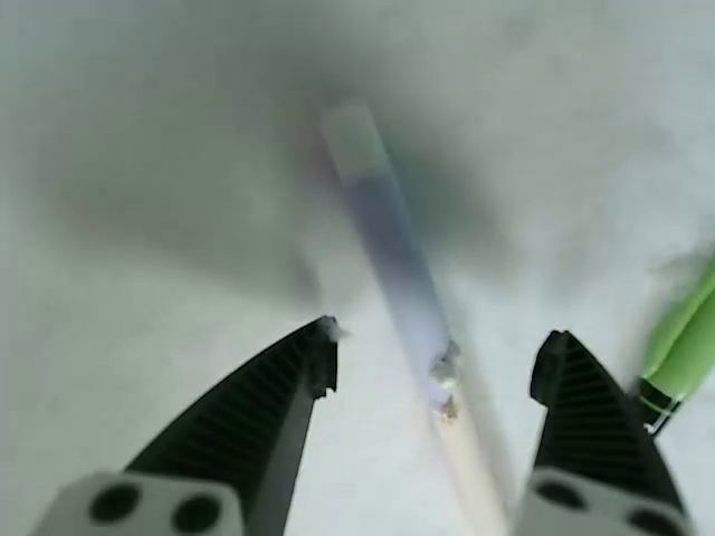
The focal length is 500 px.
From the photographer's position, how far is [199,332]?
0.17 metres

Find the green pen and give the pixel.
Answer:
[682,341]

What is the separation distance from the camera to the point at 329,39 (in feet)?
0.47

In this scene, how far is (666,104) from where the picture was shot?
15.4cm

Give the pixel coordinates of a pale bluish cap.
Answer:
(385, 245)

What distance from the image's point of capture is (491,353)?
180mm

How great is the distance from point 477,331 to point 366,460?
0.07 metres

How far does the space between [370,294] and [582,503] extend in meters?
0.10

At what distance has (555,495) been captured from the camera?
0.08 m

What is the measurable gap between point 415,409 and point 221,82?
0.13 m

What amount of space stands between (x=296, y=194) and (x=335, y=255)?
23 millimetres

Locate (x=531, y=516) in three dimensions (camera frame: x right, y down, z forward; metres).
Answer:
(0.023, 0.036, 0.072)

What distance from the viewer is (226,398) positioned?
0.340ft

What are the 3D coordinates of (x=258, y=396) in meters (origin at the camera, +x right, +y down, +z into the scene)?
(-0.023, 0.027, 0.105)

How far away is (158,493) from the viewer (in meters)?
0.08

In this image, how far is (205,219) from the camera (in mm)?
158
